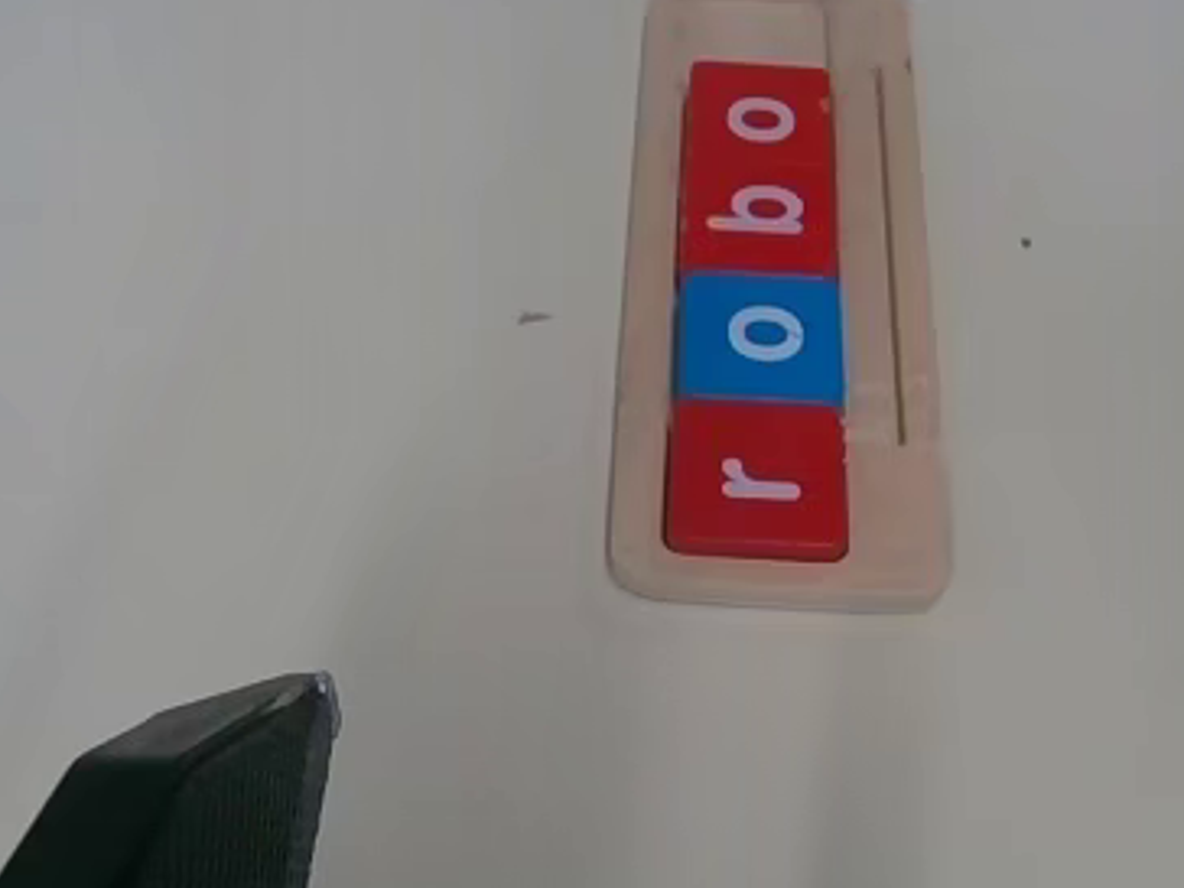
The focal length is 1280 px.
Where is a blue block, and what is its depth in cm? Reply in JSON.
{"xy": [756, 336], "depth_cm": 24.2}
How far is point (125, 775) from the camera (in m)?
0.07
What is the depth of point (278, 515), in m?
0.23
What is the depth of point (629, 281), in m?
0.25
